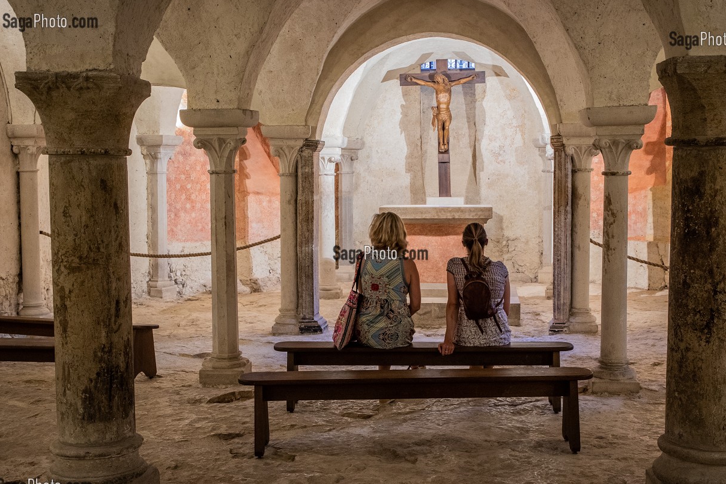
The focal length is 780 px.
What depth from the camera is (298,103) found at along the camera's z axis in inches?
340

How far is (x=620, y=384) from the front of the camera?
5995 millimetres

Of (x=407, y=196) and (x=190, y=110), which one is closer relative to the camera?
(x=190, y=110)

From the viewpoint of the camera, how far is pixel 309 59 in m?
8.53

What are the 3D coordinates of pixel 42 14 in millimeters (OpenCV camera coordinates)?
(-1433, -1019, 3542)

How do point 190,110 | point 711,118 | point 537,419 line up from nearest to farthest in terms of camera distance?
point 711,118 → point 537,419 → point 190,110

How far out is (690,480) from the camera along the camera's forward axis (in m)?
3.40

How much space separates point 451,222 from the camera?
32.6 feet

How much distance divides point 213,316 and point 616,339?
128 inches

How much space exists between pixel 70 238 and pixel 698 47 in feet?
9.53

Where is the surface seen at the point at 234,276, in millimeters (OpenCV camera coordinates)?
(-1057, 282, 6435)

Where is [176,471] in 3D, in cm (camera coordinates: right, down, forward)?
(-103, 126, 429)

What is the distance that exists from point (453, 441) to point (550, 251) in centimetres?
915

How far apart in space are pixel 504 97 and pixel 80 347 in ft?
40.5

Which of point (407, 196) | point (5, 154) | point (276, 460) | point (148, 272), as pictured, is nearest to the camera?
point (276, 460)

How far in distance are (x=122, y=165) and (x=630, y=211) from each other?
1053 cm

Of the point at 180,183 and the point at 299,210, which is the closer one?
the point at 299,210

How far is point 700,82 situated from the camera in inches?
131

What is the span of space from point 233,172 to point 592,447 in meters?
3.51

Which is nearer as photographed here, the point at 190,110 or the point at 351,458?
the point at 351,458

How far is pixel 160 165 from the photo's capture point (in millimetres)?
12022

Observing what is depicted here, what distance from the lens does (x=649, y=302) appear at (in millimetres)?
11373

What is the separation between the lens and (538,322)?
9.59 metres
